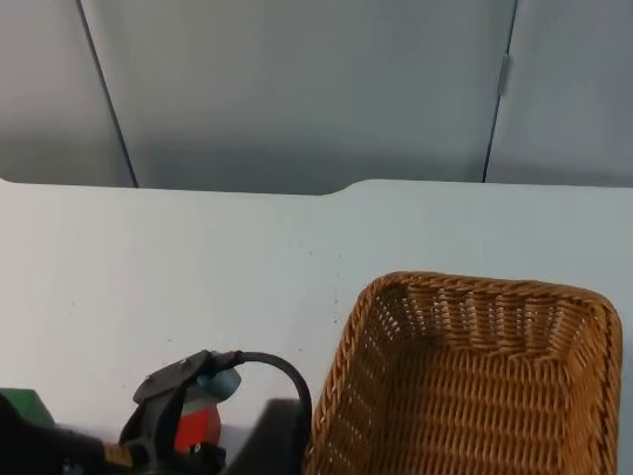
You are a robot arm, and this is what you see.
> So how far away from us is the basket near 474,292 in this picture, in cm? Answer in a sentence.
Looking through the camera, the basket near 474,292 is about 52.7 cm away.
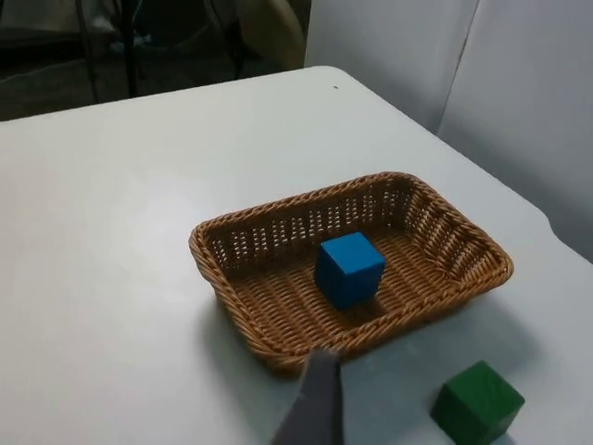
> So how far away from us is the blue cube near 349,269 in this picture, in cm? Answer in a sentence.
Looking through the camera, the blue cube near 349,269 is about 54.6 cm away.
